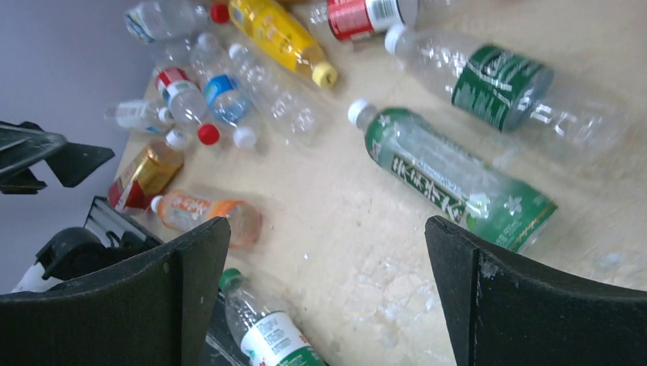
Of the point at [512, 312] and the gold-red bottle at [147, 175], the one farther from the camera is the gold-red bottle at [147, 175].
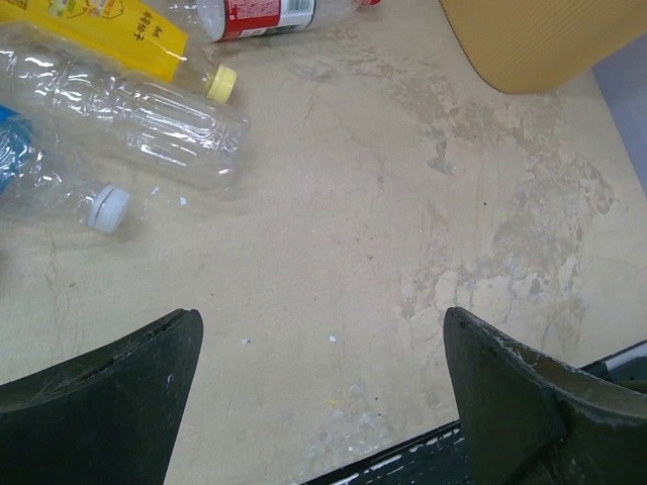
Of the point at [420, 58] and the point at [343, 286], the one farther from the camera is the point at [420, 58].
